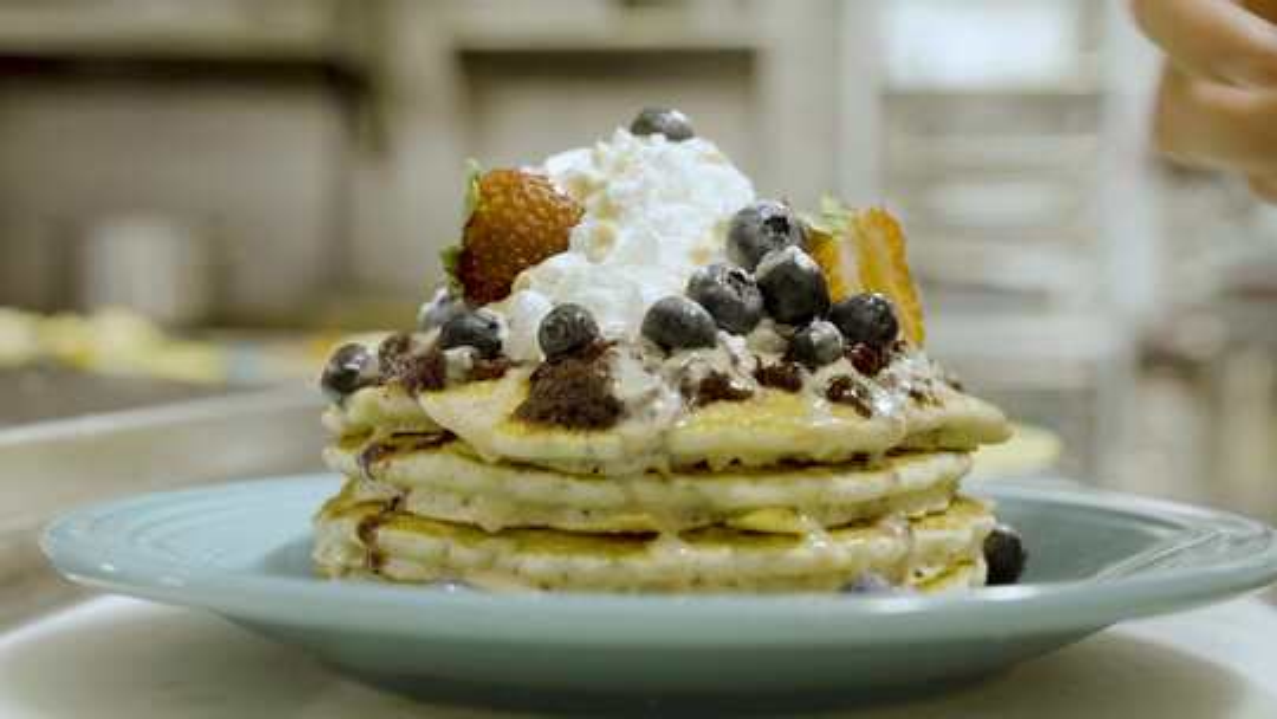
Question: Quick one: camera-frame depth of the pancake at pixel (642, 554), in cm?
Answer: roughly 54.3 cm

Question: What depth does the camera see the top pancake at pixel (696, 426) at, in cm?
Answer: roughly 54.2 cm

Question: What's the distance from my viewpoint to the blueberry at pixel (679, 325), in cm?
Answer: roughly 56.1 cm

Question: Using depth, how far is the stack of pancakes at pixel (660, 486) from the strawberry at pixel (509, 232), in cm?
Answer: roughly 9.1 cm

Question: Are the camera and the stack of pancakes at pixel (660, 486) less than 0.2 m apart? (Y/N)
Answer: N

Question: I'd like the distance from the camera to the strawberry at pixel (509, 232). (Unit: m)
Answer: roughly 0.609 m

